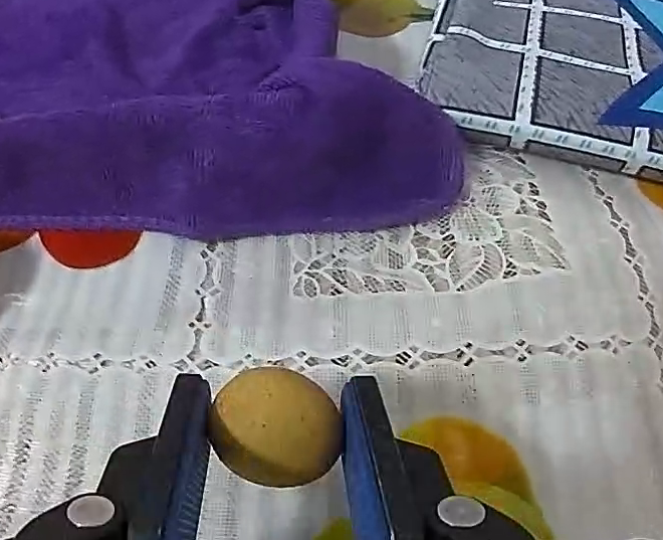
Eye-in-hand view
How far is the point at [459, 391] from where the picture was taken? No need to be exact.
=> About 15cm
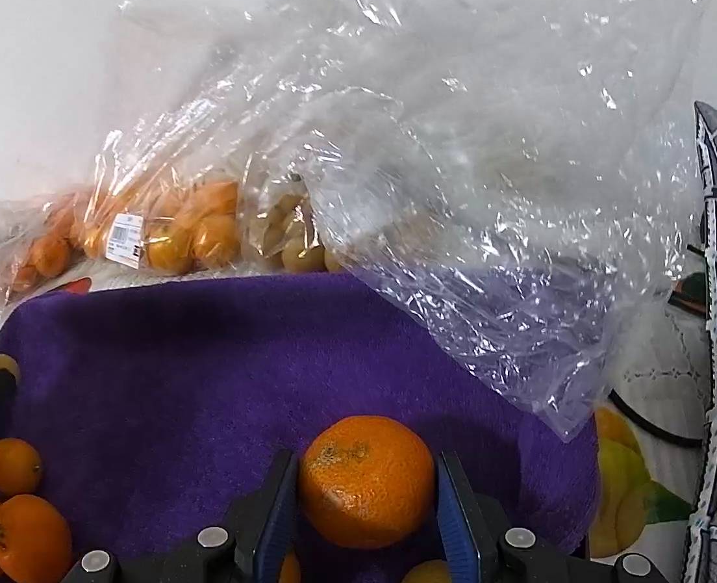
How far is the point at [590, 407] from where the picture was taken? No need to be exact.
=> About 10cm
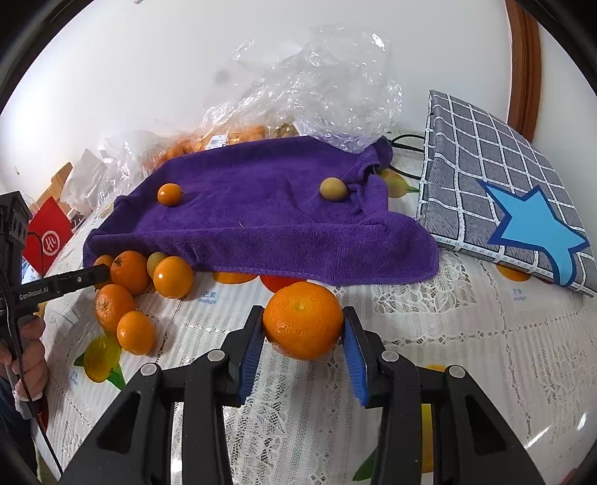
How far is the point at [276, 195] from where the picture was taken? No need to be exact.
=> About 24cm
